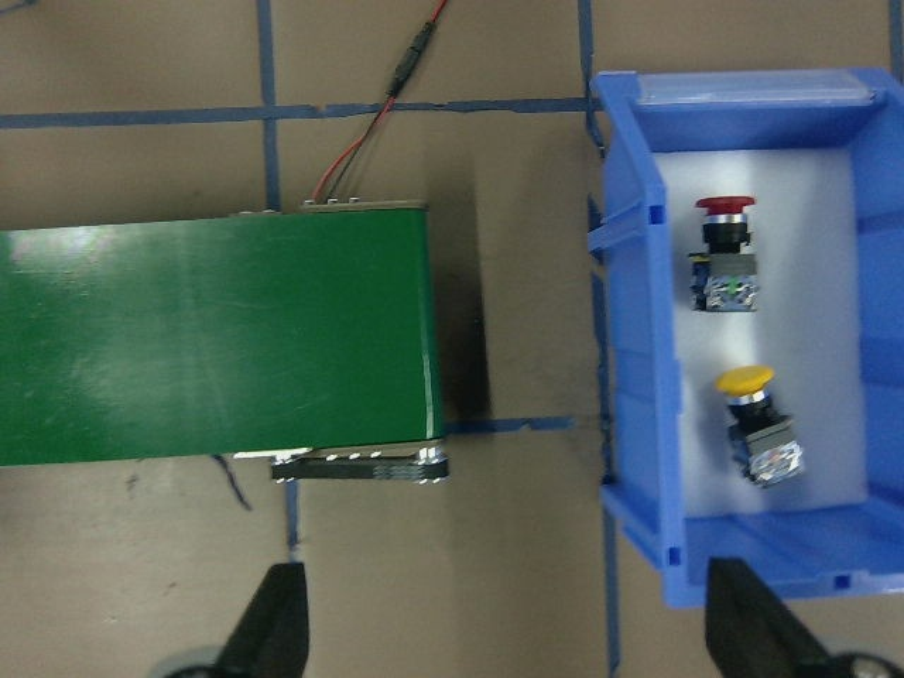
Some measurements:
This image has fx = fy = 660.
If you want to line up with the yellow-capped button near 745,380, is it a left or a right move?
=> right
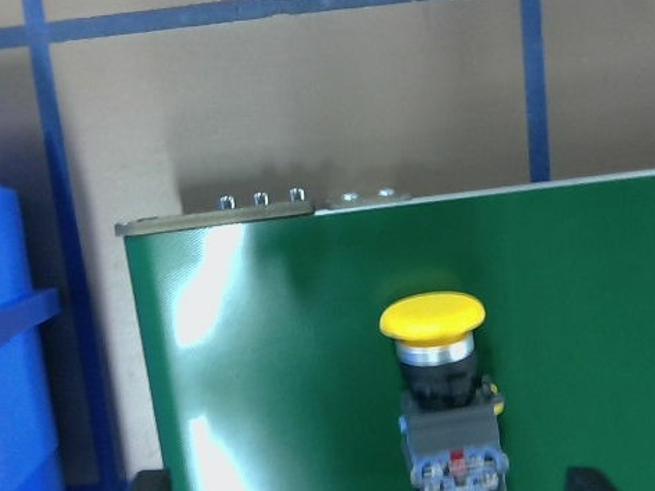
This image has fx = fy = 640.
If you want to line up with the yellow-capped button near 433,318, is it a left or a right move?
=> right
